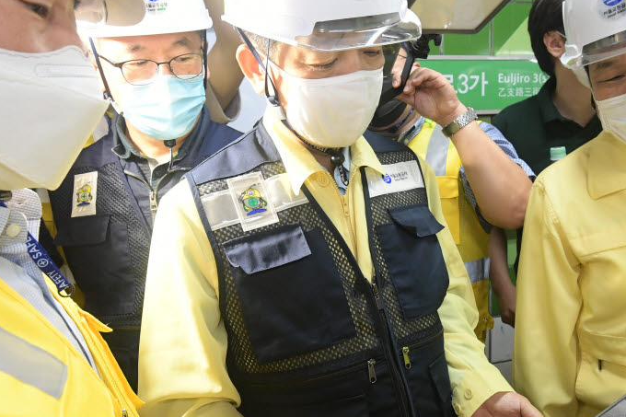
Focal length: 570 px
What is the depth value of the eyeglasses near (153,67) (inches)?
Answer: 33.1 in.
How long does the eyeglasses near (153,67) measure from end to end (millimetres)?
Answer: 154 mm.
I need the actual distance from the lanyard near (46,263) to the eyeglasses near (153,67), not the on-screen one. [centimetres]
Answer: 44.6 cm.
